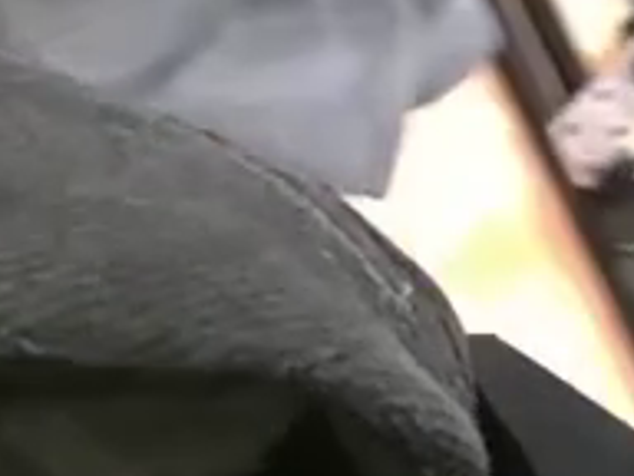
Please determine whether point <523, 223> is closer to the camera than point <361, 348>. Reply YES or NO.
NO
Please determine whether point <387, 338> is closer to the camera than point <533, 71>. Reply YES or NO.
YES
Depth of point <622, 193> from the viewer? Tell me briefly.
It's roughly 73.7 cm from the lens.
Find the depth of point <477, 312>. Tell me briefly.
Roughly 66.6 cm.
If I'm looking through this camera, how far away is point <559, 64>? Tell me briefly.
74.5 cm from the camera.
